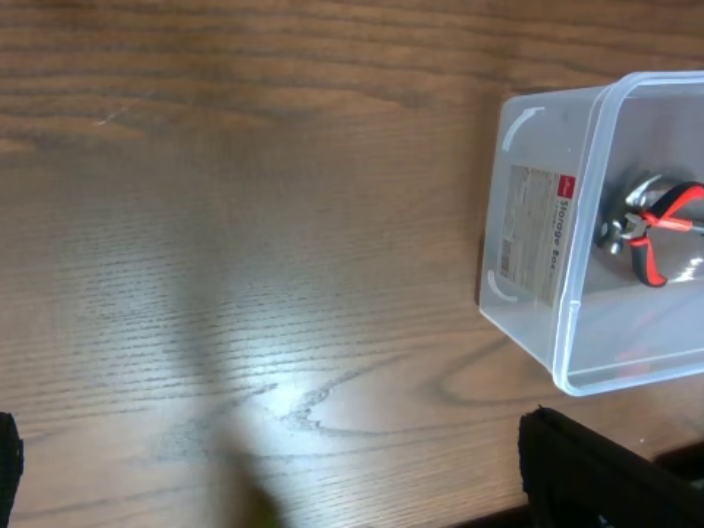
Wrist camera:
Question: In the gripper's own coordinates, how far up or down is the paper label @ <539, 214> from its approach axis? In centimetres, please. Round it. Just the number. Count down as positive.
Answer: 3

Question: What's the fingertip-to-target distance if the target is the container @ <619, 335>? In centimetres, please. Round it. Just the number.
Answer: 44

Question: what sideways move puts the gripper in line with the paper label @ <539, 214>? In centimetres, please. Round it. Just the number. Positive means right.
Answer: 15

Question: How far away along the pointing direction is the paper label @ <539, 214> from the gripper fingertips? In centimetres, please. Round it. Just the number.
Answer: 20

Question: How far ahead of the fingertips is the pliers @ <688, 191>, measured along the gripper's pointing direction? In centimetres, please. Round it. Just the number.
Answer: 28

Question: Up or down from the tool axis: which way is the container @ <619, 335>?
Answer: down

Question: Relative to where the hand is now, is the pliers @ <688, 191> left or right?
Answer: right

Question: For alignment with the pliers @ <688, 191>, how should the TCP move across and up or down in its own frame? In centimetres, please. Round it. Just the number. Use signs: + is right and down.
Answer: 31, 3

